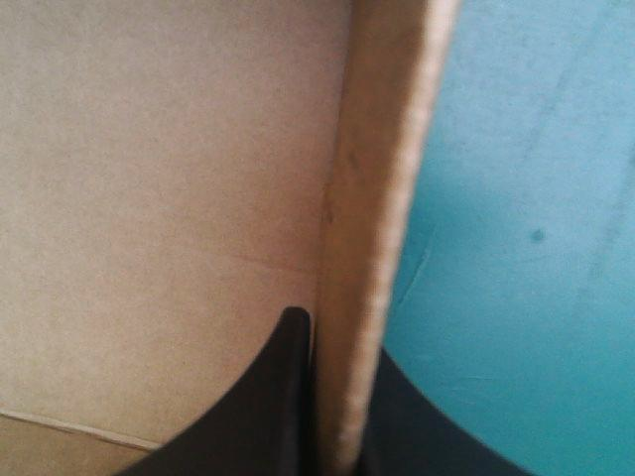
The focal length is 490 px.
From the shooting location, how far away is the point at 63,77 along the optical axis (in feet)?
0.532

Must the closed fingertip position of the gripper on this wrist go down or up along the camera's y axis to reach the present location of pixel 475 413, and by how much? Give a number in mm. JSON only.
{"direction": "down", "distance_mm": 39}

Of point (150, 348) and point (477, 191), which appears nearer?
point (477, 191)

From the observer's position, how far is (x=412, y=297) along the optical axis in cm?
17.0

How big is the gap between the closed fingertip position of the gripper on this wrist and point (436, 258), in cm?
6.1

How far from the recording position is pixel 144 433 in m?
0.192

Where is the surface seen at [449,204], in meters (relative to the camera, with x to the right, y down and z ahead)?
(0.044, -0.003, 0.161)

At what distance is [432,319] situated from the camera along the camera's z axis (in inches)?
6.74

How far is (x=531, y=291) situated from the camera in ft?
0.540

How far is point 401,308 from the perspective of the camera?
0.172m

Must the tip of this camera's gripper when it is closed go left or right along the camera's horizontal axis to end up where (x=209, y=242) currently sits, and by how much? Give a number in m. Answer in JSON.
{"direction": "left", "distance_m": 0.038}

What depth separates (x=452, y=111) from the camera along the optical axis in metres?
0.153

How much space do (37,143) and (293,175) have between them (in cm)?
8.9

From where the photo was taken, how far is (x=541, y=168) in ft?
0.506

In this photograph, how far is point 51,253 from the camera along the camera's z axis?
17.9 cm

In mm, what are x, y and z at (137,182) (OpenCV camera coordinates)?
(-61, -11, 168)

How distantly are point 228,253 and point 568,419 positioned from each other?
133 mm

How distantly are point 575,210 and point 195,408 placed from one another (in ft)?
0.494

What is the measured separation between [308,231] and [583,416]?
0.117 meters

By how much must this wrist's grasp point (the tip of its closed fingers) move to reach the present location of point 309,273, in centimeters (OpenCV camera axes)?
(-0.4, -1.2, 4.7)

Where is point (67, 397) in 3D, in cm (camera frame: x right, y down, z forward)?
(-9.6, 7.1, 19.2)

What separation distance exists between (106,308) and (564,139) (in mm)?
166

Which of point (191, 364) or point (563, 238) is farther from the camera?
point (191, 364)

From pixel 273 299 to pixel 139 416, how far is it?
0.241 feet
